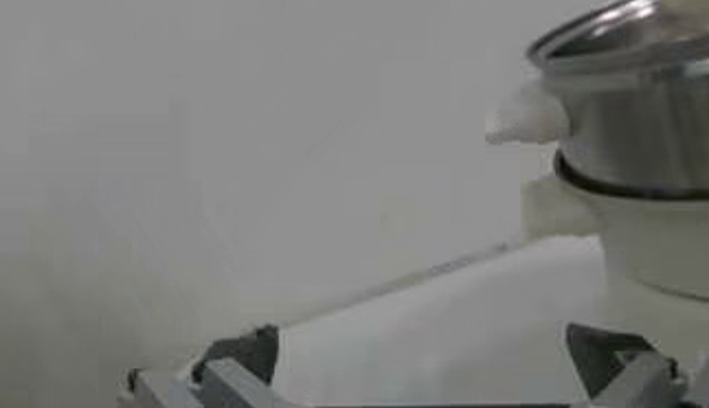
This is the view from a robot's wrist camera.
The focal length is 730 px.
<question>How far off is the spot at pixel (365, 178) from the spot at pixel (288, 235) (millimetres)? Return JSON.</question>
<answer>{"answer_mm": 102}</answer>
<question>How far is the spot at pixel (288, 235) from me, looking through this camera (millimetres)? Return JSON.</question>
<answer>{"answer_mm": 764}</answer>
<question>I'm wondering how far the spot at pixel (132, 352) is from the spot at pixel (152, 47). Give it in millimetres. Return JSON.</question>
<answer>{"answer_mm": 334}</answer>
